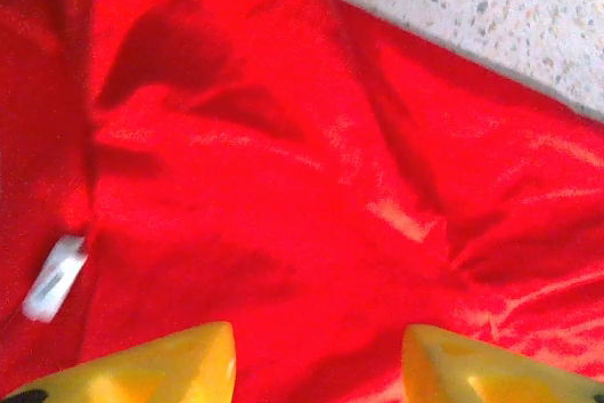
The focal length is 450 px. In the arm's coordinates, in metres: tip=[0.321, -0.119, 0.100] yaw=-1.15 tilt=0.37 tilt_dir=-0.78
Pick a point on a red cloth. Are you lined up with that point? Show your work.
Red cloth: at (323, 196)
Spot straight below the gripper: (242, 203)
Error right in the picture ≈ 0.031 m
Error up in the picture ≈ -0.001 m
Picture right, in the arm's axes = (cos(yaw), sin(yaw)) = (cos(-1.15), sin(-1.15)) = (0.408, -0.913)
Picture up, in the arm's axes = (-sin(yaw), cos(yaw)) = (0.913, 0.408)
Move = error right · picture right + error up · picture up = 0.031 · (0.408, -0.913) + (-0.001) · (0.913, 0.408) = (0.012, -0.029) m
Target = tip + move = (0.321, -0.119) + (0.012, -0.029) = (0.333, -0.148) m
Distance to move = √(0.012² + (-0.029)²) = 0.031 m
Lined up (within 0.02 m)? 0.031 ≥ 0.02, so no
